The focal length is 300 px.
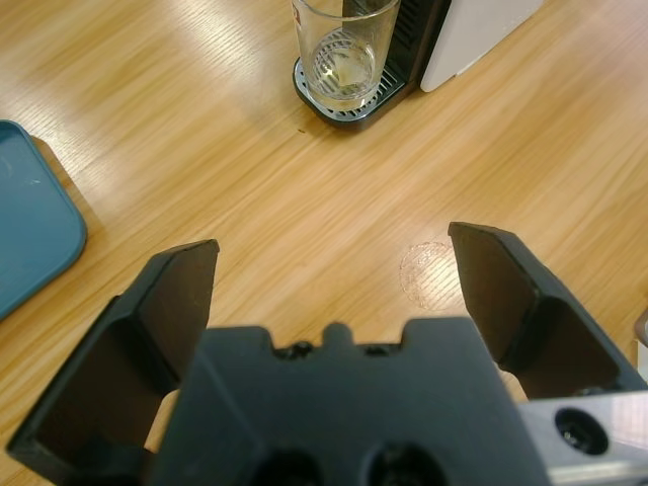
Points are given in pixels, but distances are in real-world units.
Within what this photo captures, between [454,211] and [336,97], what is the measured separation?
0.140m

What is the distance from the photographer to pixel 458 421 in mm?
43

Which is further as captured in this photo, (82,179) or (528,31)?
(528,31)

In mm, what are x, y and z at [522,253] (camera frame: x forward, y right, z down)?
(86, 55, -3)

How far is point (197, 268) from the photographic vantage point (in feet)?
0.344

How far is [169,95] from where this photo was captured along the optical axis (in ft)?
0.938

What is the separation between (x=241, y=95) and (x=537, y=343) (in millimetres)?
310

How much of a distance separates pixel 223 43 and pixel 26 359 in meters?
0.336

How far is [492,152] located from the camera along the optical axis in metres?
0.280

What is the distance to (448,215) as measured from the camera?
0.268 meters

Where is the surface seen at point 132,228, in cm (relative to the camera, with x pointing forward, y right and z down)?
(26.2, -17.3, -3.0)

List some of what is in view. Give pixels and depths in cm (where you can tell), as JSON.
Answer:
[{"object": "coffee", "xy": [339, 76], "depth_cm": 22.2}, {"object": "glass", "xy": [344, 52]}, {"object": "drip tray", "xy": [349, 116], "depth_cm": 25.6}]

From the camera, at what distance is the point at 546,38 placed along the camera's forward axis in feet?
1.000

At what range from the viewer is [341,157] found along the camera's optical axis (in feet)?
0.909

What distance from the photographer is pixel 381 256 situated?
260 mm

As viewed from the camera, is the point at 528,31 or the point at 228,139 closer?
the point at 228,139

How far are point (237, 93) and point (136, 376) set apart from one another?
28.7 cm
